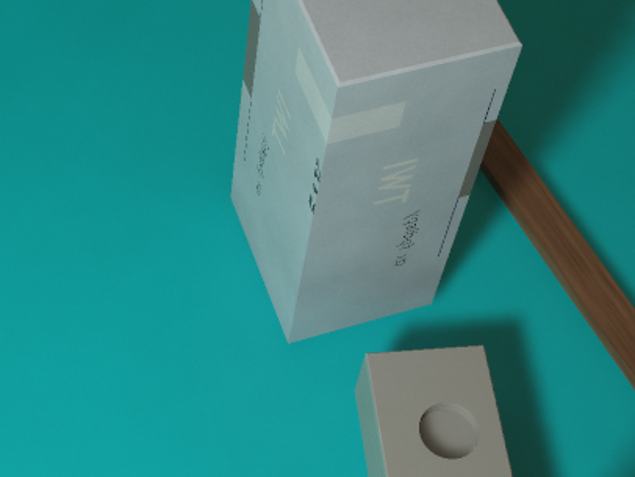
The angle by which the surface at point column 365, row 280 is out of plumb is 0°.
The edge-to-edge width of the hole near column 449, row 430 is 18 mm.
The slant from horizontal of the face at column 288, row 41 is 90°.
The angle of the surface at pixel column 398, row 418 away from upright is 90°.
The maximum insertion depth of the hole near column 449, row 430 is 6 mm.
